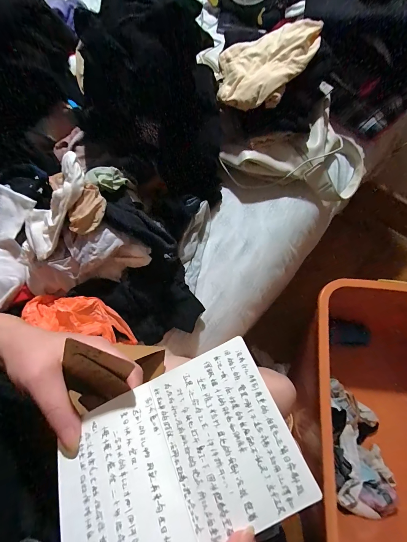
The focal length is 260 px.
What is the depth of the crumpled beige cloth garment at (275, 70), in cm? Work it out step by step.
Edges: (219, 86), (320, 46)
Physical size ≈ 19.6 cm
Size in the image = √((320 − 219)² + (86 − 46)²) = 109 px
Distance = focal length × physical size ÷ size in the image = 260 × 19.6 ÷ 109 = 46.8 cm
